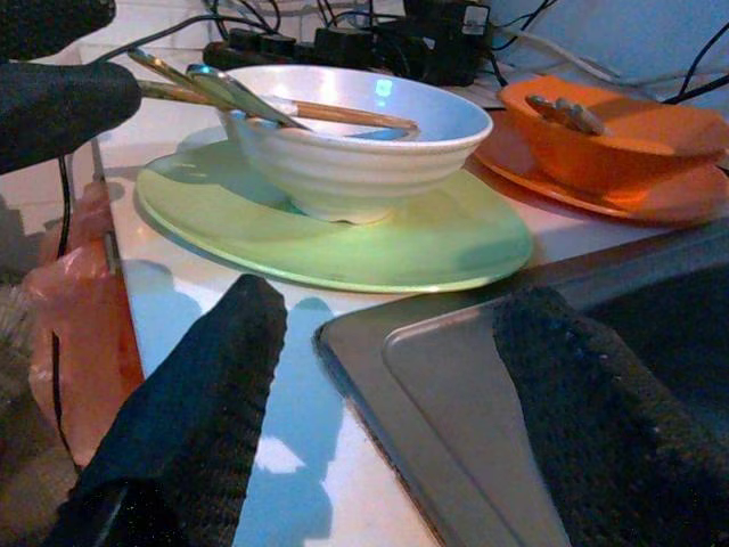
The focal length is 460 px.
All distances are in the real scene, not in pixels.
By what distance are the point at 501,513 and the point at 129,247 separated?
0.212m

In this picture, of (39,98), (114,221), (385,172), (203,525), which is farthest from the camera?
(114,221)

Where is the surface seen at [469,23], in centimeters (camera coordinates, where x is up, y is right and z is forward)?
(34.1, 14.7, 63.6)

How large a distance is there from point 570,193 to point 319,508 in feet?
1.011

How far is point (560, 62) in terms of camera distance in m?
0.583

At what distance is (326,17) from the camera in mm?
736

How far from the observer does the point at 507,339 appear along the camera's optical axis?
0.097 m

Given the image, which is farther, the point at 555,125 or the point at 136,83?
the point at 555,125

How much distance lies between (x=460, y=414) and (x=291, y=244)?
5.08 inches

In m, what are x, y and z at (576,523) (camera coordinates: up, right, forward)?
(-0.040, 0.033, 0.070)

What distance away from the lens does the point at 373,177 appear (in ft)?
0.709

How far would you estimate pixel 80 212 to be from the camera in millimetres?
451

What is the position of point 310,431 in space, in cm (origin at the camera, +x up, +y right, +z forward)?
(-5.9, -2.0, 16.3)

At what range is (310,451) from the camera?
157 mm

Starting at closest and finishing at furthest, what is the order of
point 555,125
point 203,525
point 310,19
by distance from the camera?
point 203,525
point 555,125
point 310,19

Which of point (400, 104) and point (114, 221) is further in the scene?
point (400, 104)

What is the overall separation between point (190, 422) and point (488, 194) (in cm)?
30.1

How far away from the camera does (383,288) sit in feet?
0.677

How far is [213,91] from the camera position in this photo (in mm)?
173

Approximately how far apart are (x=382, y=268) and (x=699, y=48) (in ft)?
1.444

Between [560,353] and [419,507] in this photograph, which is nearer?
[560,353]

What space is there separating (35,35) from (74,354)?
1.117ft

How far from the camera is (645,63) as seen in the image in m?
0.496
